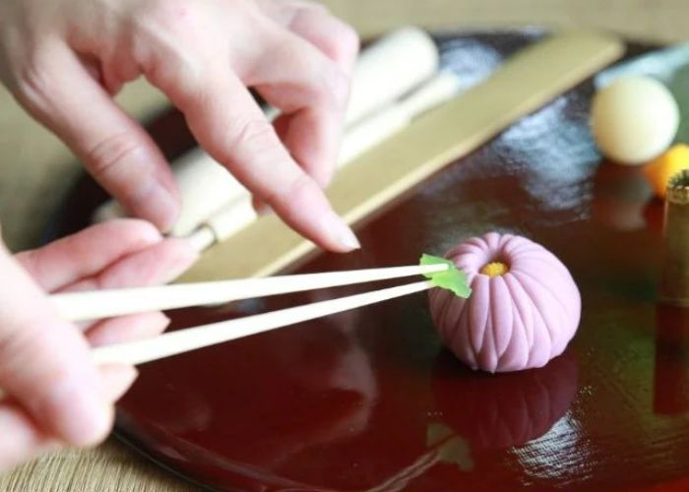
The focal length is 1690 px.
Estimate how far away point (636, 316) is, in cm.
53.4
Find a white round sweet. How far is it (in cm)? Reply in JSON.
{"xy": [634, 119], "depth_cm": 60.7}
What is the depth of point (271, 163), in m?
0.522
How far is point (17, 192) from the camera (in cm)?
65.2
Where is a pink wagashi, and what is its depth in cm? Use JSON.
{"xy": [508, 305], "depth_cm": 49.9}
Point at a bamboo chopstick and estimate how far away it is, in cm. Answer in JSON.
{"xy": [216, 291], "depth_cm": 45.3}
